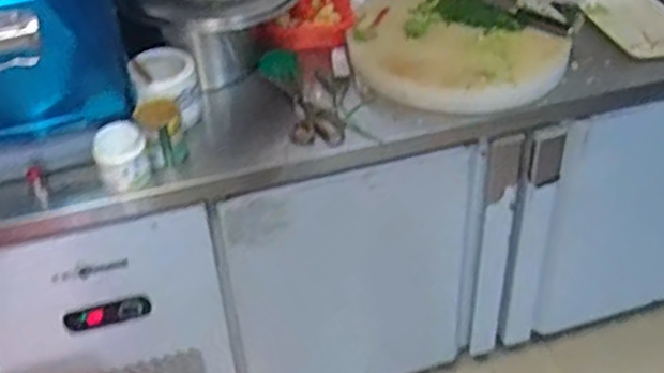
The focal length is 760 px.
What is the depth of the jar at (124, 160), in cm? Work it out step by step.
Opposite edges: (120, 120), (120, 192)
Physical size ≈ 10.4 cm
Apparent size = 192 − 120 = 72 px
Distance = focal length × physical size ÷ apparent size = 760 × 10.4 ÷ 72 = 109.8 cm
